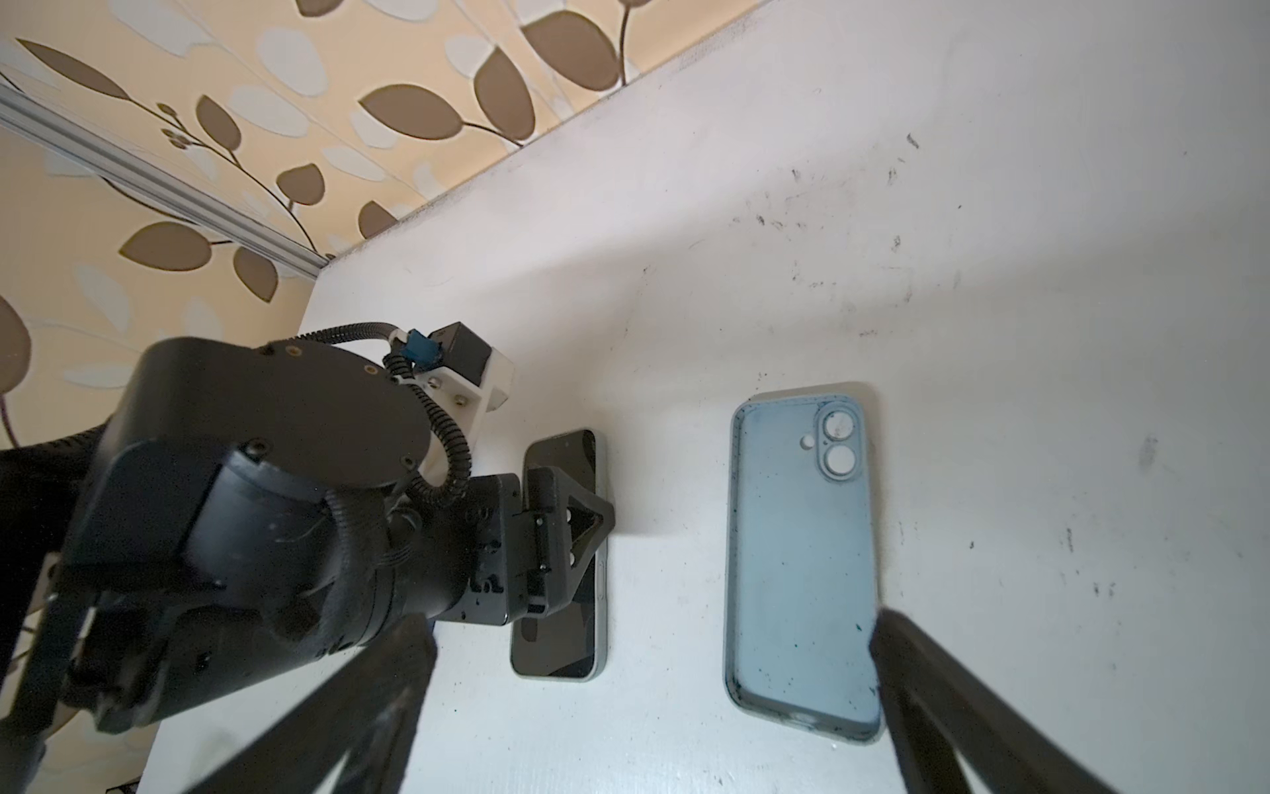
> Tell me how wide the grey-blue case at [800, 676] is. In cm, please. Answer in JSON.
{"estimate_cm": 7.3}
> Can you see whether the grey-blue case at [800, 676] or the phone at [557, 643] is farther from the camera? Answer in JSON.
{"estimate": "phone"}
> Please determine how far apart the grey-blue case at [800, 676] and the phone at [557, 643] are. In cm, please. Answer in JSON.
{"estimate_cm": 15.2}
